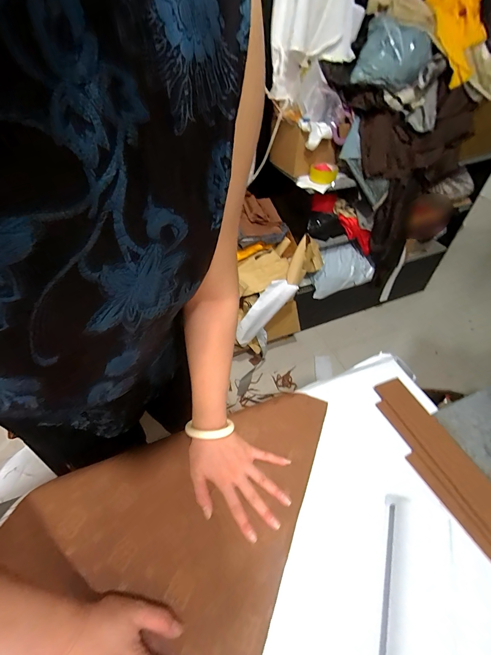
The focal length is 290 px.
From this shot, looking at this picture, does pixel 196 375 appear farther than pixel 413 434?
No

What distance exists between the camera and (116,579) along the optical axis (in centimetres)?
38.1

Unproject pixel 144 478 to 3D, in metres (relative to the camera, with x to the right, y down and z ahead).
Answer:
(-0.153, 0.229, 0.439)

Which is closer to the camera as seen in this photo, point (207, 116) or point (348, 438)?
point (207, 116)

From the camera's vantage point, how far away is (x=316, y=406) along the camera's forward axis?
1.792 ft

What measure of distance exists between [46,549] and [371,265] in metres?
1.422

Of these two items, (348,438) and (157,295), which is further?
(348,438)

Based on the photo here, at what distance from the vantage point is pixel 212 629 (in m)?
0.344

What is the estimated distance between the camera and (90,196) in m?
0.157

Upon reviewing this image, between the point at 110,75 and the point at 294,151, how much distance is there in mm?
1043

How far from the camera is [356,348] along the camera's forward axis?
4.993 feet

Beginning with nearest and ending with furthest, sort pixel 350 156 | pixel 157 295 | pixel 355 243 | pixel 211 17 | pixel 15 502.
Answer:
pixel 211 17
pixel 157 295
pixel 15 502
pixel 350 156
pixel 355 243

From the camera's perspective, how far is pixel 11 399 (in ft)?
0.664

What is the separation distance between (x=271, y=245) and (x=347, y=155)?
418 millimetres

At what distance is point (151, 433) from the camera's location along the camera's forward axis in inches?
30.92

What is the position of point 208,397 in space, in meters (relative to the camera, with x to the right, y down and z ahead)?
(-0.057, 0.107, 0.440)

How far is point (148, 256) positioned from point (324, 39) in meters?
1.100

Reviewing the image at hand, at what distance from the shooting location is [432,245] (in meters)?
1.731

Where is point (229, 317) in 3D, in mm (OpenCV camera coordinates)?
(-22, -14, 396)

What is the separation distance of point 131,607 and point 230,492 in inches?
6.57

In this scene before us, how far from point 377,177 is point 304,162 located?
10.73 inches

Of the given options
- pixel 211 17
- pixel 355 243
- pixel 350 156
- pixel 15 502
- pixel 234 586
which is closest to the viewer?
pixel 211 17

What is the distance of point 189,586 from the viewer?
37.0cm
